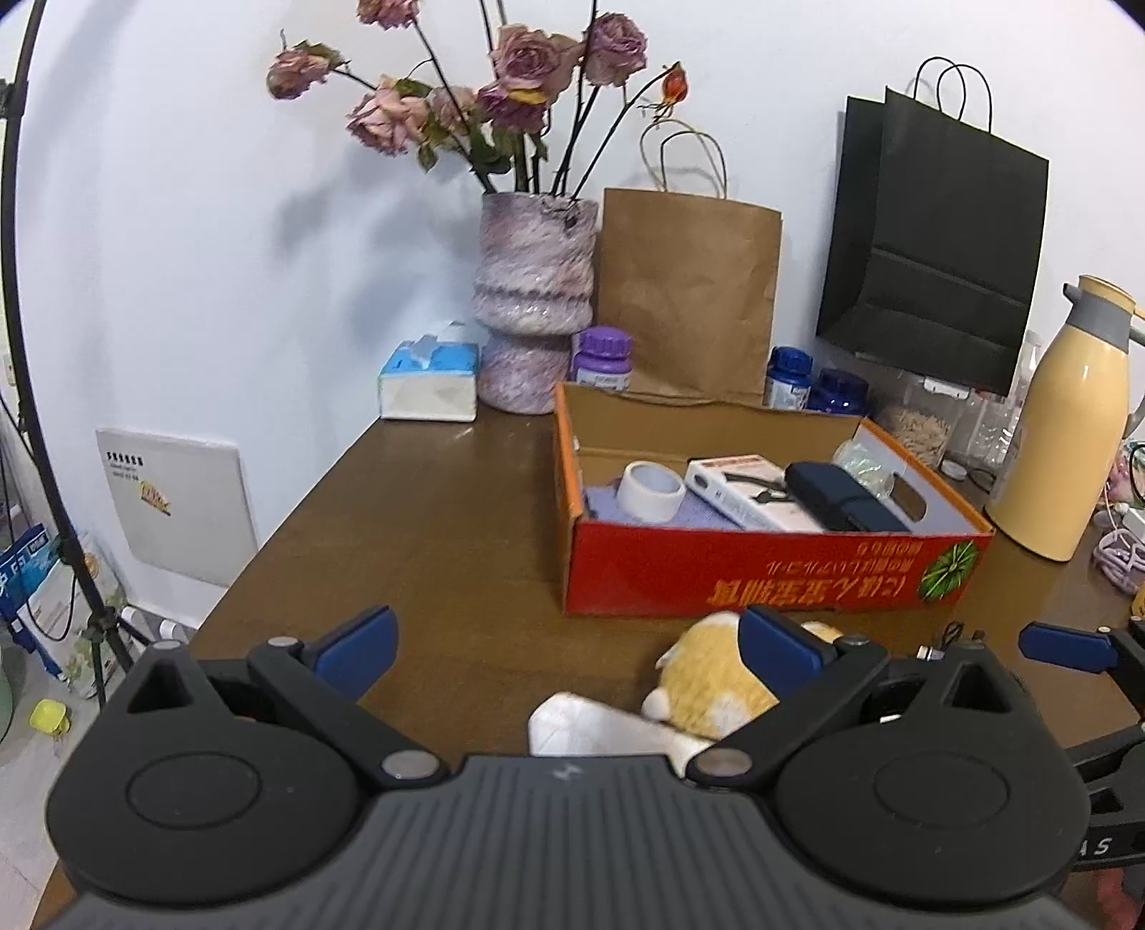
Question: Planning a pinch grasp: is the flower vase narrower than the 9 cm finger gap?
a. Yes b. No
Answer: b

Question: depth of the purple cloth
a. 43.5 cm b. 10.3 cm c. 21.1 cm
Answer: a

